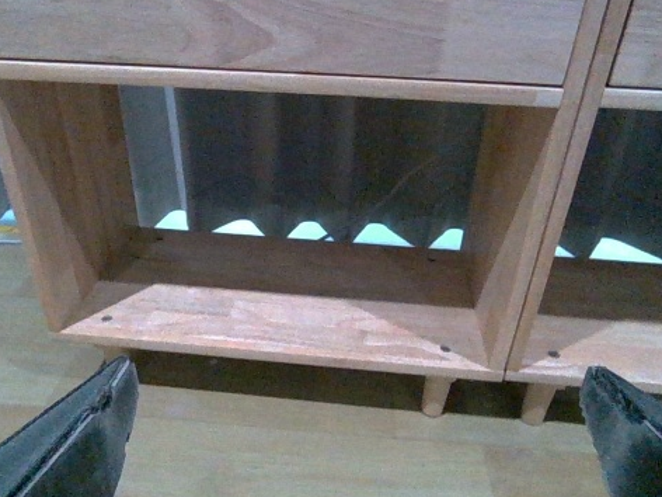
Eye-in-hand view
which one is more distant the spot at (448, 0) or the spot at (379, 419)
Format: JSON Answer: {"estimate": "spot at (379, 419)"}
Which lies at a shorter distance from the camera: the spot at (69, 157) or the spot at (598, 97)? Format: JSON Answer: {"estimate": "spot at (598, 97)"}
How far is the spot at (267, 406) from me, looking through this camera? Answer in centimeters. Format: JSON Answer: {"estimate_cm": 78}
Is the spot at (588, 44) nearer than 20 cm to the camera or not? Format: JSON Answer: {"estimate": false}
distance from camera to the spot at (66, 181)? Answer in centimeters. Format: JSON Answer: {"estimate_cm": 70}
How much is the distance from the spot at (66, 181) to the spot at (448, 0)? Answer in centimeters. Format: JSON Answer: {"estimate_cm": 50}
need distance the spot at (588, 44) to the spot at (379, 419)
Answer in centimeters. Format: JSON Answer: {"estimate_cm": 52}
